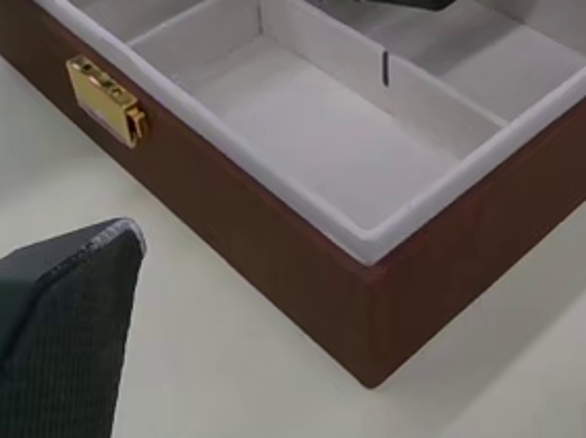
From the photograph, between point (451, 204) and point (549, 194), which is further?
point (549, 194)

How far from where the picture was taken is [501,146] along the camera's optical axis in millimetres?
209

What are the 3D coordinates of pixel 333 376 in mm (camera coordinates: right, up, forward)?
(12, -45, 232)

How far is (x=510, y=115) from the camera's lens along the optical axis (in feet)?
0.935

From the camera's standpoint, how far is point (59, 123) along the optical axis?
0.313m

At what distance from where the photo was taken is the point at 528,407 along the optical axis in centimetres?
22.0

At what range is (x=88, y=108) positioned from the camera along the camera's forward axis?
0.268 m

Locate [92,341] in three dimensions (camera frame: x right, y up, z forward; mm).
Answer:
(-21, -13, 88)

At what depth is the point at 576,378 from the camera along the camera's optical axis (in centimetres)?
22.4

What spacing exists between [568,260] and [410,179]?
58 millimetres

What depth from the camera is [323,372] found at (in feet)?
0.765

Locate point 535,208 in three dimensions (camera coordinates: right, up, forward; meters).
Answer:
(0.072, 0.003, 0.238)

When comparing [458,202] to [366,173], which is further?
[366,173]

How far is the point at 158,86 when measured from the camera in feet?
0.774

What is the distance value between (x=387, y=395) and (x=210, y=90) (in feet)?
0.459

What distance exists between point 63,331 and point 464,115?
20.3 centimetres

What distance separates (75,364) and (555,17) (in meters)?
0.271

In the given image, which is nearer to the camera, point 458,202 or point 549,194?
point 458,202

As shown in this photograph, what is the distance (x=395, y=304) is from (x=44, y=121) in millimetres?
173

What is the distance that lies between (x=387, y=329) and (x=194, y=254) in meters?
0.080

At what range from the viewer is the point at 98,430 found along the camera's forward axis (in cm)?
9.1
